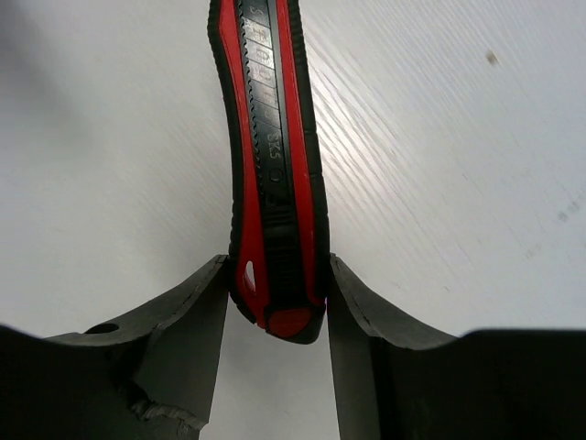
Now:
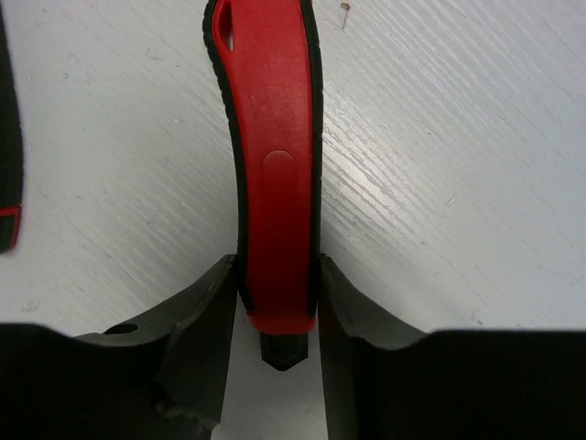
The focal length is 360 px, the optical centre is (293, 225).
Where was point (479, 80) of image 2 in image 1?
out of view
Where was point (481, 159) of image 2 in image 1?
out of view
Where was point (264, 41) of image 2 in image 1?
out of view
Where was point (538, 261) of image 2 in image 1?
out of view
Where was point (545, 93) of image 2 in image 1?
out of view
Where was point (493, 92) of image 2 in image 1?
out of view
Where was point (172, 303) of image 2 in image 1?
on the gripper
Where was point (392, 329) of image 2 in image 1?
on the gripper
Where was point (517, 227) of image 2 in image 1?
out of view
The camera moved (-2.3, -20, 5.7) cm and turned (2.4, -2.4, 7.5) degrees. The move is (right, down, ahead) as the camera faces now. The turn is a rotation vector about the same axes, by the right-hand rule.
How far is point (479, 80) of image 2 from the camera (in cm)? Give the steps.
Same point in image 1: out of view, so can't triangulate
Depth ≈ 13.8 cm
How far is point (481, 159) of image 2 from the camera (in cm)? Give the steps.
Same point in image 1: out of view, so can't triangulate
Depth ≈ 14.2 cm
